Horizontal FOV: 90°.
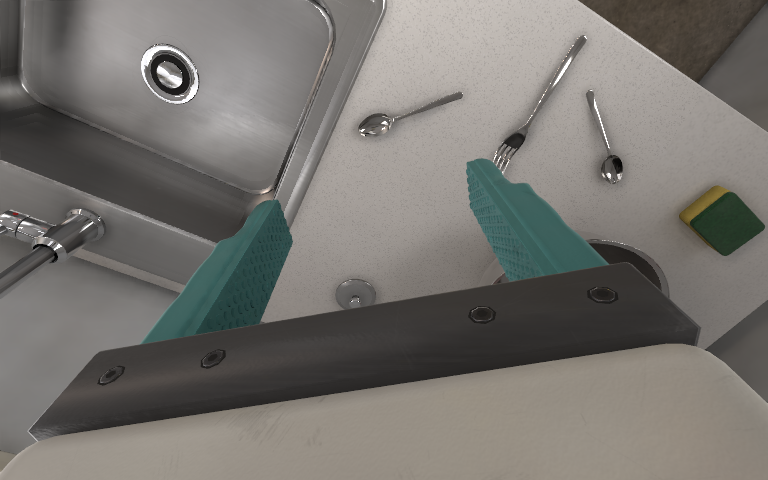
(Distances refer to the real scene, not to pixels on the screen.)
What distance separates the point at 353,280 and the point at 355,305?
0.132 ft

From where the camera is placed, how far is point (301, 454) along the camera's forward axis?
51mm

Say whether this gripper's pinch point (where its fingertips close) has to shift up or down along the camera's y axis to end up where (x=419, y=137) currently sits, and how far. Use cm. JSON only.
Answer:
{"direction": "up", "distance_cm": 11.9}

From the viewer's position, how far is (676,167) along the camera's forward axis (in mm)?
542

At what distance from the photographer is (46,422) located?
6.7 cm

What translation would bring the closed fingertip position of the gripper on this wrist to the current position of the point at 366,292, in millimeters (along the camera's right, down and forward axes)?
(-25, 104, 449)

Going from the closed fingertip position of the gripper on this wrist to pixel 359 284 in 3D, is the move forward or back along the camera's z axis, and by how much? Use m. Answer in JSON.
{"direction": "forward", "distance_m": 0.442}

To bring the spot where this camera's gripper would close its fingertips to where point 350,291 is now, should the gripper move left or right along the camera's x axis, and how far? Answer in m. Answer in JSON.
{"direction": "left", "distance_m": 0.051}

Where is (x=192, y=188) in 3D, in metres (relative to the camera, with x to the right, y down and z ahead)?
(-0.330, -0.089, 0.665)

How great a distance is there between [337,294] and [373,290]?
60 millimetres

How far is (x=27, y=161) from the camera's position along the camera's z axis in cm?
54.1

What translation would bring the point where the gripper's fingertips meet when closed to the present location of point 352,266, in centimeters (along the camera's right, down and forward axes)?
(-4.6, 6.0, 43.2)

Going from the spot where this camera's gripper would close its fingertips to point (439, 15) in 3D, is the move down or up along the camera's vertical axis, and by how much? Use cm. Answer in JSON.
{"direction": "up", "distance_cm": 24.2}

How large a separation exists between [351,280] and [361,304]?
5.0cm

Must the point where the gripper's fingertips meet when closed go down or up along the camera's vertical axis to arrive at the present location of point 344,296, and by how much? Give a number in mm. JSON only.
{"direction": "down", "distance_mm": 111}

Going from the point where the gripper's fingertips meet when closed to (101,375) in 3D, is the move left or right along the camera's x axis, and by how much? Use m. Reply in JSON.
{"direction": "left", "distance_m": 0.051}

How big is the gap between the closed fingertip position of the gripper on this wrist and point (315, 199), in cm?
38.7

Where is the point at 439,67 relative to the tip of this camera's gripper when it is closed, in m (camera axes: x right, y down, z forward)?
(0.072, -0.194, 0.288)

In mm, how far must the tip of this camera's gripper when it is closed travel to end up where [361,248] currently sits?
418

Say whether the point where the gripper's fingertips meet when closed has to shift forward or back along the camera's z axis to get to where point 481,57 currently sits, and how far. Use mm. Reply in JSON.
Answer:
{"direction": "forward", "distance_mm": 283}
